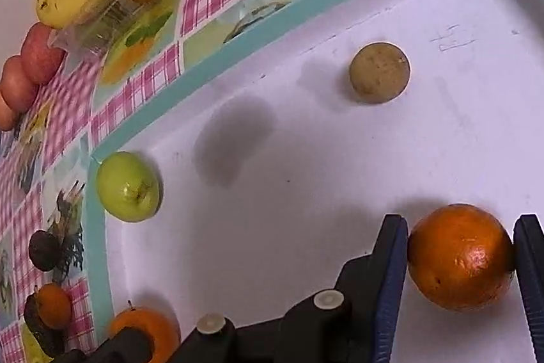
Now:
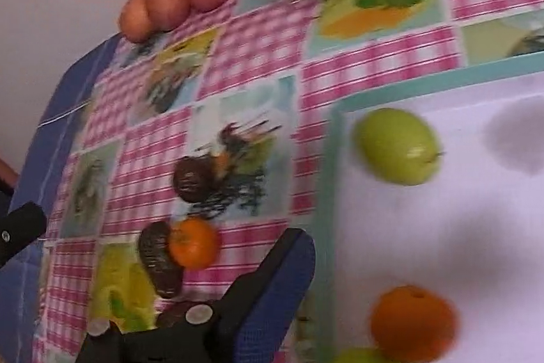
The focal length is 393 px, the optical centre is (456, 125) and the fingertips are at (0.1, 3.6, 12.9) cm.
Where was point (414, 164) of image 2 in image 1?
[129, 202]
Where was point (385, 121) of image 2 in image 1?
[103, 169]
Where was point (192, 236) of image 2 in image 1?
[47, 301]
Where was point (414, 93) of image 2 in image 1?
[139, 128]
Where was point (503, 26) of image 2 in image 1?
[217, 26]
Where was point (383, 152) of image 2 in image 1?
[107, 199]
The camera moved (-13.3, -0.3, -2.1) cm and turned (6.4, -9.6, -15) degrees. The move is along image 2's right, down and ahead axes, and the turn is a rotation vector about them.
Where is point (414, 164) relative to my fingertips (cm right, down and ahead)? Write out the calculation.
Same point in image 1: (129, 202)
Lens distortion: too large to triangulate
Depth ~ 19.5 cm
Right of the camera = (x - centre x) * depth / focal length = (414 - 456) * 19.5 / 393 = -2.1 cm
Down from the camera = (y - centre y) * depth / focal length = (164 - 125) * 19.5 / 393 = 1.9 cm
Offset = (right, down, depth) - fingertips = (-2.1, 1.9, 19.5) - (0.1, 3.6, 12.9) = (-2.2, -1.7, 6.6) cm
Would the fingertips close on that exact spot? no
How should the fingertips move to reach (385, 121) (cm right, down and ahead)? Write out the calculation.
Same point in image 1: (103, 169)
Lens distortion: too large to triangulate
Depth ~ 20.2 cm
Right of the camera = (x - centre x) * depth / focal length = (385 - 456) * 20.2 / 393 = -3.6 cm
Down from the camera = (y - centre y) * depth / focal length = (121 - 125) * 20.2 / 393 = -0.2 cm
Offset = (right, down, depth) - fingertips = (-3.6, -0.2, 20.2) - (0.1, 3.6, 12.9) = (-3.7, -3.8, 7.3) cm
Would the fingertips close on that exact spot? no
